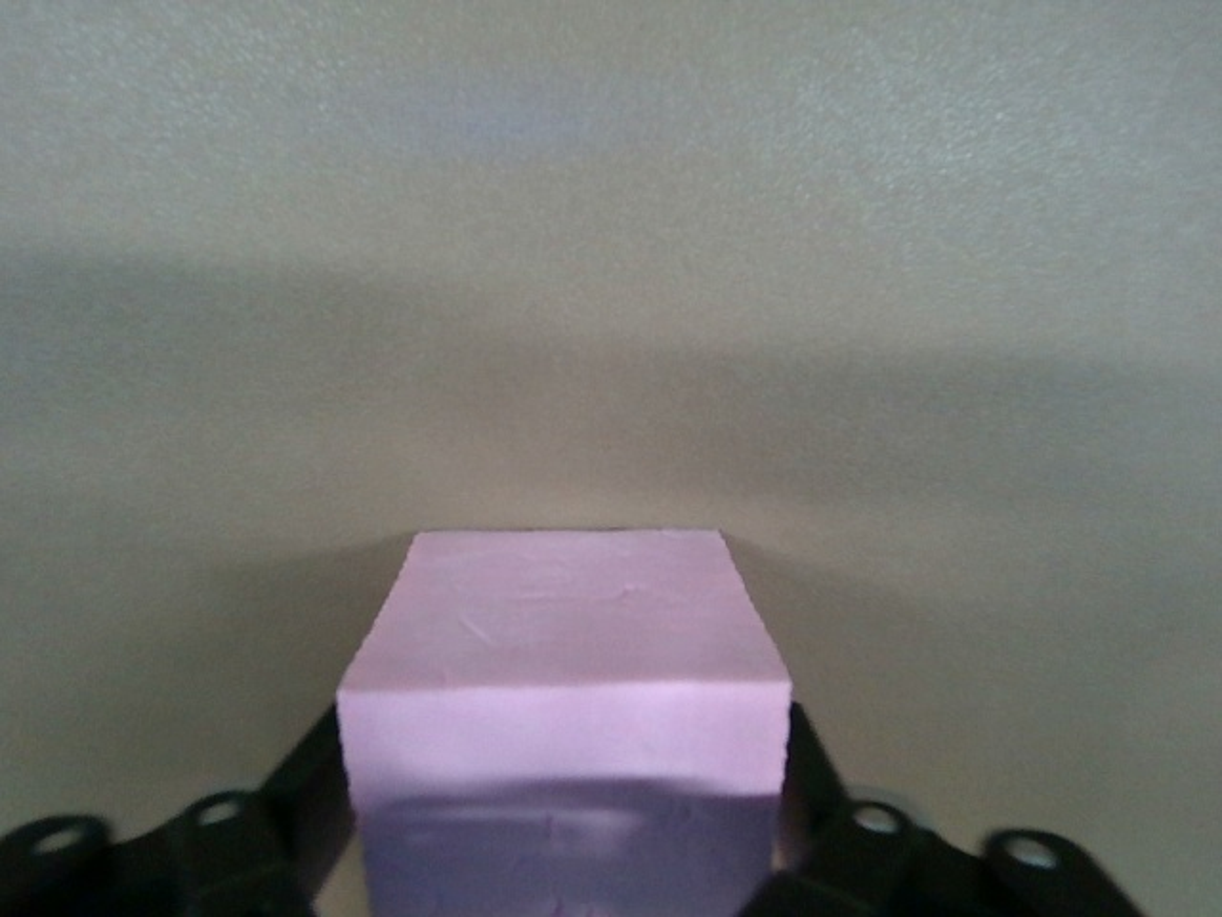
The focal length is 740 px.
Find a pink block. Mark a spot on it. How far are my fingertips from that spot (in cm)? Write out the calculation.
Where the fingertips would meet: at (570, 746), depth ≈ 16.4 cm
Pink block: at (566, 698), depth ≈ 10.6 cm
Forward = object depth - fingertip depth = 10.6 - 16.4 = -5.8 cm
Right of the fingertips ≈ 0.3 cm
Down from the fingertips ≈ -2.9 cm
Distance = √(forward² + right² + down²) = √((-5.8)² + 0.3² + (-2.9)²) = 6.5 cm
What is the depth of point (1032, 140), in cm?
13.8
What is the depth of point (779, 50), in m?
0.131
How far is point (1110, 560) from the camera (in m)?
0.166
